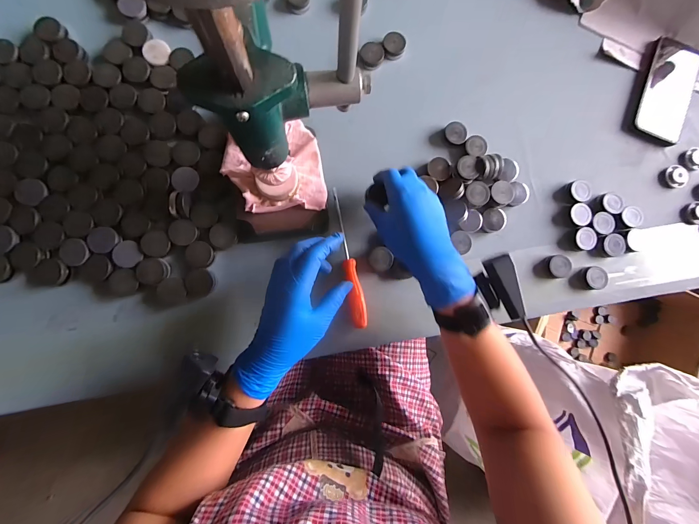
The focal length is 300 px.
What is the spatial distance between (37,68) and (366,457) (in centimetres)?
65.3

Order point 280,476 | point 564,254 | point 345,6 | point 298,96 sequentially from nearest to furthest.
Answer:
point 345,6, point 298,96, point 280,476, point 564,254

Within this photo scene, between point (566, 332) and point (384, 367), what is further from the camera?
point (566, 332)

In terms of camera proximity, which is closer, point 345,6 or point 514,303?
point 345,6

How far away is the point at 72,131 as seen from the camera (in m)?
0.373

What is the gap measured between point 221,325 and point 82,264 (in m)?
0.181

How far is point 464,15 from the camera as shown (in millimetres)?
473

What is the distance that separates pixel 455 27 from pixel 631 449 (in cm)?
64.0

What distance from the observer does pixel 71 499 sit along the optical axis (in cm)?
108.0

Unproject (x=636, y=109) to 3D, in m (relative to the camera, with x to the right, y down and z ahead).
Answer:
(0.455, -0.241, 0.473)

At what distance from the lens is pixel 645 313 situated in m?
1.144

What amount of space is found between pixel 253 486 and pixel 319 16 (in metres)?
0.599

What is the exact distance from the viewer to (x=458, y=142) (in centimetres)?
42.6

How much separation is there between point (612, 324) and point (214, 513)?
1.476 metres

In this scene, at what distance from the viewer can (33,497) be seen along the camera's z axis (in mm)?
1049

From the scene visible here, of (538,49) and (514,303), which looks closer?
(514,303)

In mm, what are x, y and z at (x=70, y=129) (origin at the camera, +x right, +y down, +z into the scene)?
(-348, -166, 373)

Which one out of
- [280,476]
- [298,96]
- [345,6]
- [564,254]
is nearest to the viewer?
[345,6]

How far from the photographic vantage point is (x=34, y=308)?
1.234 ft

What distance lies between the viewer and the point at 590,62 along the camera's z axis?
1.569ft

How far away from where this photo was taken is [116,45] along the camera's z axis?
1.272ft

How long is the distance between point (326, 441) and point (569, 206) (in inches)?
19.00

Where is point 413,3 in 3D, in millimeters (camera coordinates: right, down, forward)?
(99, -402, 464)
